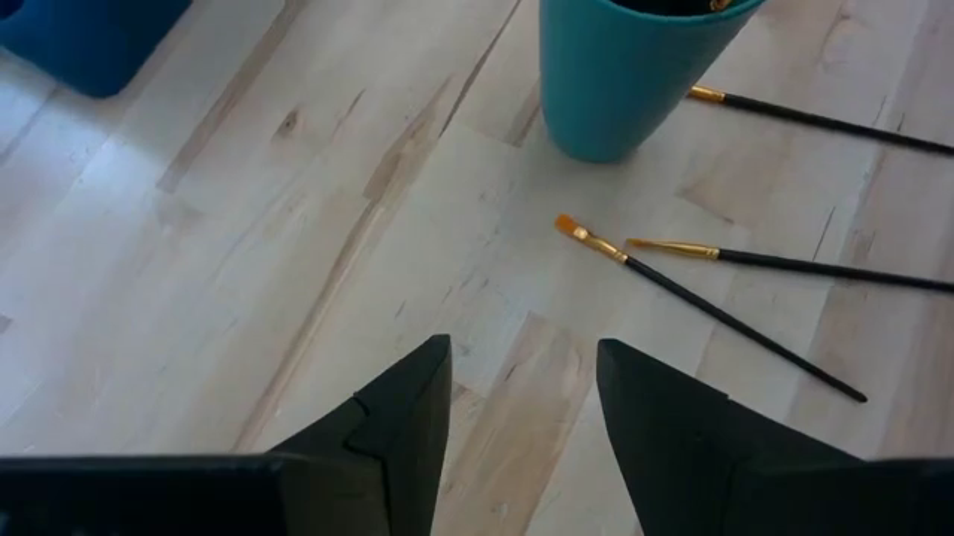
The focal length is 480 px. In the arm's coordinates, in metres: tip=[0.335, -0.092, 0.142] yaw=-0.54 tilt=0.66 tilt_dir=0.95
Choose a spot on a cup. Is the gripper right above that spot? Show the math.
Cup: pixel (623, 57)
Where the gripper would land: (487, 394)
Gap right in the picture ≈ 0.041 m
Gap up in the picture ≈ 0.107 m
Picture right, in the arm's axes = (cos(yaw), sin(yaw)) = (cos(-0.54), sin(-0.54)) = (0.858, -0.514)
Picture up, in the arm's axes = (-sin(yaw), cos(yaw)) = (0.514, 0.858)
Move = gap right × picture right + gap up × picture up = 0.041 × (0.858, -0.514) + 0.107 × (0.514, 0.858) = (0.090, 0.071) m
Goal = tip + move = (0.335, -0.092) + (0.090, 0.071) = (0.425, -0.021) m
Distance to move = √(0.090² + 0.071²) = 0.115 m
Lined up (within 0.02 m)? 0.115 ≥ 0.02, so no
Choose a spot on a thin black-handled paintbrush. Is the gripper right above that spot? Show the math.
Thin black-handled paintbrush: pixel (704, 94)
Where the gripper would land: (487, 394)
Gap right in the picture ≈ 0.123 m
Gap up in the picture ≈ 0.164 m
Picture right, in the arm's axes = (cos(yaw), sin(yaw)) = (cos(-0.54), sin(-0.54)) = (0.858, -0.514)
Picture up, in the arm's axes = (-sin(yaw), cos(yaw)) = (0.514, 0.858)
Move = gap right × picture right + gap up × picture up = 0.123 × (0.858, -0.514) + 0.164 × (0.514, 0.858) = (0.190, 0.077) m
Goal = tip + move = (0.335, -0.092) + (0.190, 0.077) = (0.525, -0.015) m
Distance to move = √(0.190² + 0.077²) = 0.205 m
Lined up (within 0.02 m)? 0.205 ≥ 0.02, so no
